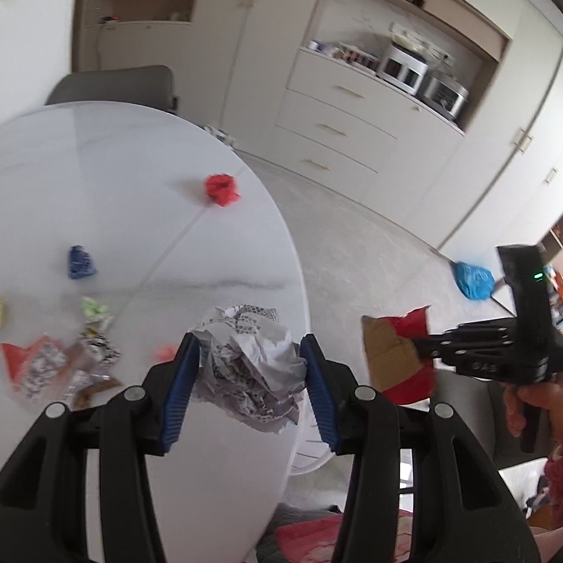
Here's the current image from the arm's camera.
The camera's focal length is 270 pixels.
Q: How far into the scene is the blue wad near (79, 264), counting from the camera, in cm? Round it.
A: 28 cm
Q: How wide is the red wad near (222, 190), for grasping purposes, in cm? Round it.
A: 5 cm
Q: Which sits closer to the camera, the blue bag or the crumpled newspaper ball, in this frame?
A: The crumpled newspaper ball
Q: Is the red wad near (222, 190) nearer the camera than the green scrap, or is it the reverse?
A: The green scrap
